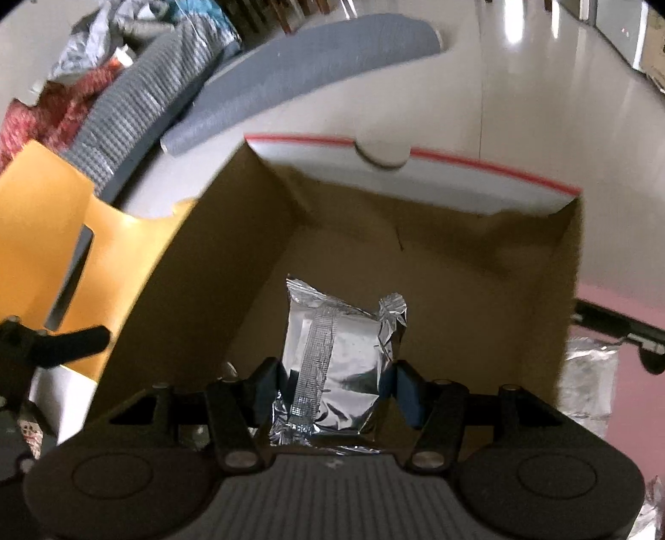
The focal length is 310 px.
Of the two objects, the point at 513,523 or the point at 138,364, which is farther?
the point at 138,364

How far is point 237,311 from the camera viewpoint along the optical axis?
0.889ft

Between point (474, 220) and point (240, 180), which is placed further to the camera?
point (240, 180)

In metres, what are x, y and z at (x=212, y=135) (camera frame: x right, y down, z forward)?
(-0.405, -0.462, 0.957)

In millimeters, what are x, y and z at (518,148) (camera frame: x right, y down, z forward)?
(419, -281, 593)

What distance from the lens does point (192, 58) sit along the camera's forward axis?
101.9 cm

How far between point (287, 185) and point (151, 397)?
208mm

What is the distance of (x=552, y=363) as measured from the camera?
0.399 ft

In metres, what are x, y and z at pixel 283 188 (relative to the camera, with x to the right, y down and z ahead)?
(-0.042, -0.070, 0.262)

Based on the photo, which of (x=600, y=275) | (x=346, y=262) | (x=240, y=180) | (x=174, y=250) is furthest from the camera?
(x=600, y=275)

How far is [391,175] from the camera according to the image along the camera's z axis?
0.608 feet

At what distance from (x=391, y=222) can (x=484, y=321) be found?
0.103m

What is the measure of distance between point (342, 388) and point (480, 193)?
12.7cm

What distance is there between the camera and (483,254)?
0.209m

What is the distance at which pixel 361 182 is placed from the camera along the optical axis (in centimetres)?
20.6

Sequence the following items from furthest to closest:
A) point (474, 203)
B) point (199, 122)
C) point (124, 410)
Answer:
point (199, 122) > point (474, 203) > point (124, 410)

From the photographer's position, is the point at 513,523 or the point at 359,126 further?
the point at 359,126

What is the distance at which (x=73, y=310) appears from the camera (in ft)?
1.227

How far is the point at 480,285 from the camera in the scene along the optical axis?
0.748 feet

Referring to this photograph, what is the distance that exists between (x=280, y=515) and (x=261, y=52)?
4.720 ft

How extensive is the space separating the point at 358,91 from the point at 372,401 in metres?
0.942

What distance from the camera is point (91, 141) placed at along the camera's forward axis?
76.0 centimetres

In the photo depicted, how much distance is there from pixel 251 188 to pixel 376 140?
557mm
